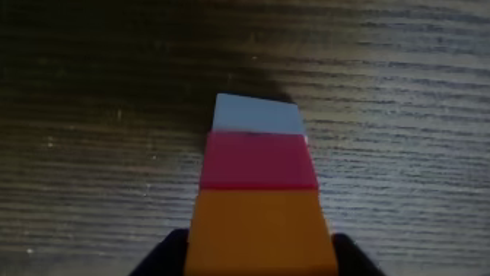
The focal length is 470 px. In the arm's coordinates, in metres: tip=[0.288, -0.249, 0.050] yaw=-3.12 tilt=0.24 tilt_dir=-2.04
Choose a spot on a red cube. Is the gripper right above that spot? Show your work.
Red cube: pixel (258, 161)
Spot straight below the gripper: (253, 260)
Gap right in the image ≈ 0.002 m
Gap up in the image ≈ 0.013 m
Image right, in the arm's axes = (cos(yaw), sin(yaw)) = (cos(-3.12), sin(-3.12)) = (-1.000, -0.022)
Image up, in the arm's axes = (-sin(yaw), cos(yaw)) = (0.022, -1.000)
Move = gap right × image right + gap up × image up = 0.002 × (-1.000, -0.022) + 0.013 × (0.022, -1.000) = (-0.002, -0.013) m
New position = tip + move = (0.288, -0.249) + (-0.002, -0.013) = (0.286, -0.262) m
Length of the move = √((-0.002)² + (-0.013)²) = 0.013 m
Lined up (within 0.02 m)? 0.013 < 0.02, so yes
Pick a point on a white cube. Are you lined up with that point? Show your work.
White cube: pixel (261, 114)
Spot straight below the gripper: (253, 260)
Gap right in the image ≈ 0.005 m
Gap up in the image ≈ 0.016 m
Image right, in the arm's axes = (cos(yaw), sin(yaw)) = (cos(-3.12), sin(-3.12)) = (-1.000, -0.022)
Image up, in the arm's axes = (-sin(yaw), cos(yaw)) = (0.022, -1.000)
Move = gap right × image right + gap up × image up = 0.005 × (-1.000, -0.022) + 0.016 × (0.022, -1.000) = (-0.005, -0.016) m
New position = tip + move = (0.288, -0.249) + (-0.005, -0.016) = (0.283, -0.265) m
Length of the move = √((-0.005)² + (-0.016)²) = 0.017 m
Lined up (within 0.02 m)? 0.017 < 0.02, so yes
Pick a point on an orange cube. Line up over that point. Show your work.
Orange cube: pixel (258, 259)
Spot straight below the gripper: (253, 260)
Gap right in the image ≈ 0.000 m
Gap up in the image ≈ 0.010 m
Image right, in the arm's axes = (cos(yaw), sin(yaw)) = (cos(-3.12), sin(-3.12)) = (-1.000, -0.022)
Image up, in the arm's axes = (-sin(yaw), cos(yaw)) = (0.022, -1.000)
Move = gap right × image right + gap up × image up = 0.000 × (-1.000, -0.022) + 0.010 × (0.022, -1.000) = (0.000, -0.010) m
New position = tip + move = (0.288, -0.249) + (0.000, -0.010) = (0.288, -0.259) m
Length of the move = √(0.000² + (-0.010)²) = 0.010 m
Lined up to begin with (within 0.02 m)? 0.010 < 0.02, so yes
